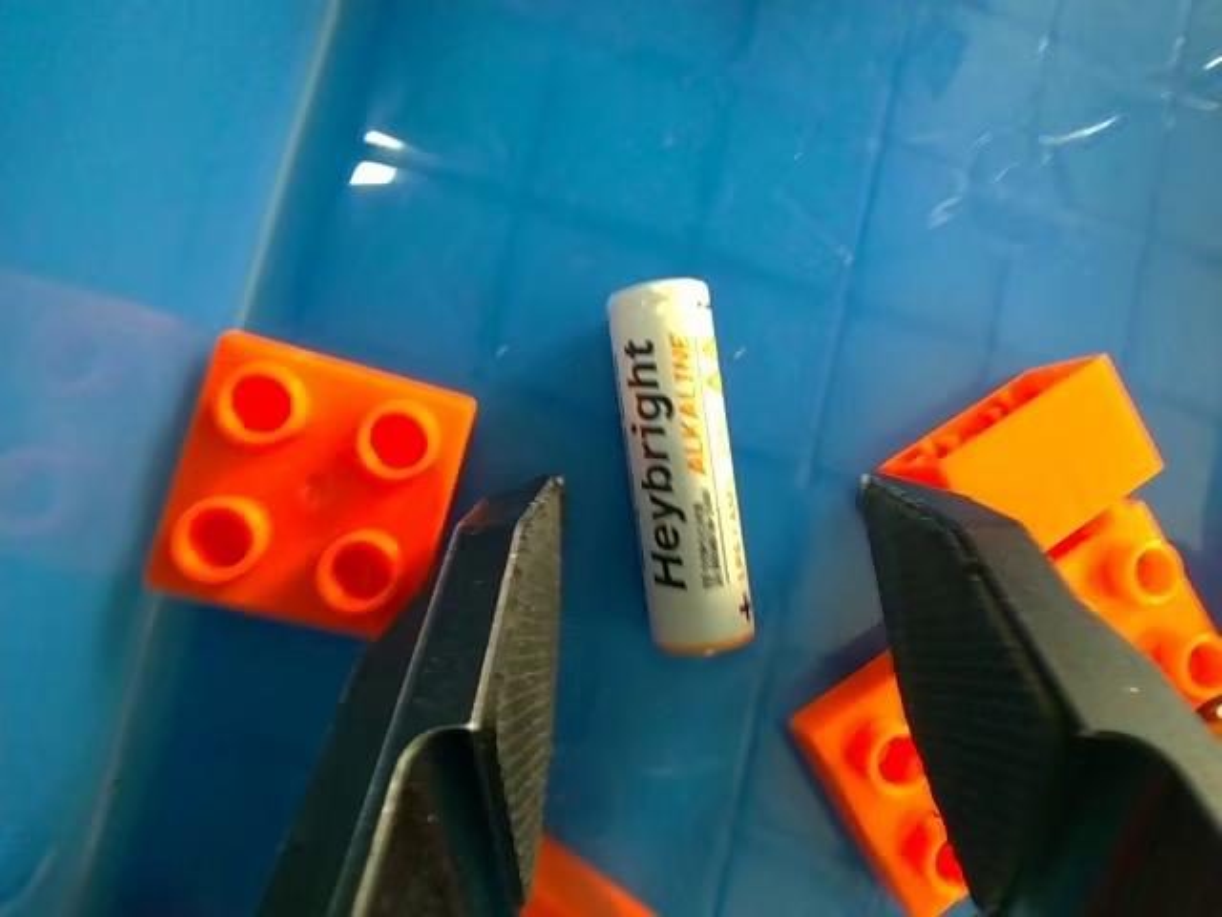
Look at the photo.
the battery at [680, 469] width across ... 0.014 m
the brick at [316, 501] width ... 0.030 m
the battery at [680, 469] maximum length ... 0.050 m
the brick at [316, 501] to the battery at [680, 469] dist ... 0.046 m
